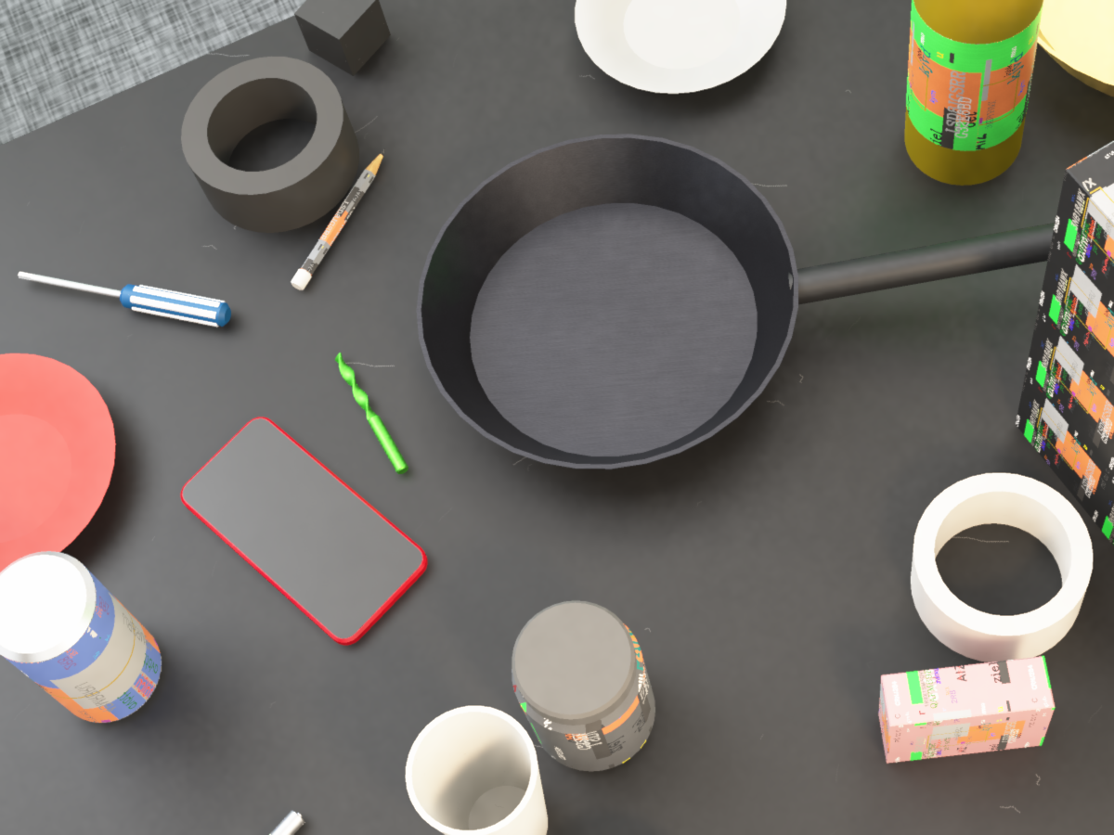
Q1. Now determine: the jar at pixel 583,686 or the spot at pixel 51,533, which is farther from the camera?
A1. The spot at pixel 51,533 is deeper.

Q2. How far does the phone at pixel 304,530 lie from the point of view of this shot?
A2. About 116.5 centimeters from the camera.

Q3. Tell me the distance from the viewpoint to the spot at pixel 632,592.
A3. Approximately 112.7 centimeters.

